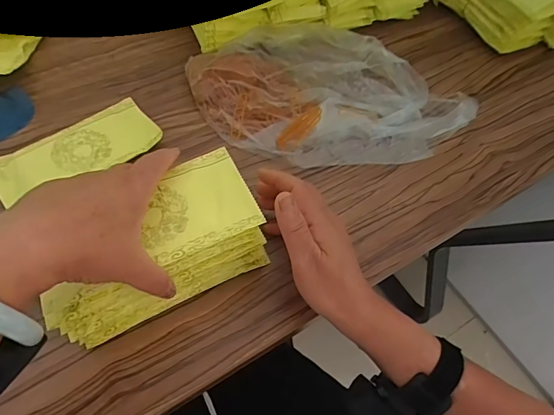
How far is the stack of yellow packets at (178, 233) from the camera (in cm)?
35.0
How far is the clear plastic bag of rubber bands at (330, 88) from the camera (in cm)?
49.0
